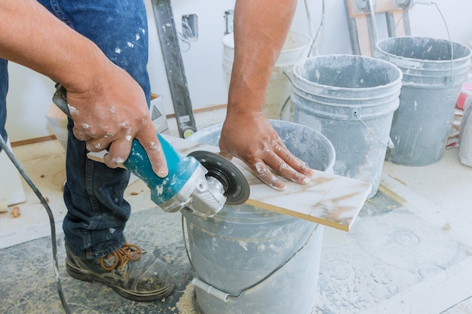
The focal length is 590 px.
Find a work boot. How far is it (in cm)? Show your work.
Pixel: (125, 272)
Edge pixels: (65, 261), (174, 282)
Size in the image = sqrt((174 - 65)^2 + (282 - 261)^2) = 111 px
Actual size ≈ 25.0 cm
Depth = focal length * actual size / size in the image = 590 * 25.0 / 111 = 132.9 cm
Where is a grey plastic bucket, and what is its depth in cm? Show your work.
Pixel: (349, 109)
Edge pixels: (326, 55), (378, 189)
Size in the image = sqrt((378 - 326)^2 + (189 - 55)^2) = 144 px
Actual size ≈ 38.0 cm
Depth = focal length * actual size / size in the image = 590 * 38.0 / 144 = 155.7 cm
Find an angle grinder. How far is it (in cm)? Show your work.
Pixel: (184, 175)
Edge pixels: (53, 102), (241, 202)
Size in the image = sqrt((241 - 53)^2 + (202 - 102)^2) = 213 px
Actual size ≈ 34.7 cm
Depth = focal length * actual size / size in the image = 590 * 34.7 / 213 = 96.1 cm
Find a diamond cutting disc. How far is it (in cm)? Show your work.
Pixel: (225, 175)
Edge pixels: (200, 150), (246, 199)
Size in the image = sqrt((246 - 200)^2 + (199 - 150)^2) = 67 px
Actual size ≈ 11.3 cm
Depth = focal length * actual size / size in the image = 590 * 11.3 / 67 = 99.5 cm
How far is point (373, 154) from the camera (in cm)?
159.7
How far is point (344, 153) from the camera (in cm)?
157.7
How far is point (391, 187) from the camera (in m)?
1.75
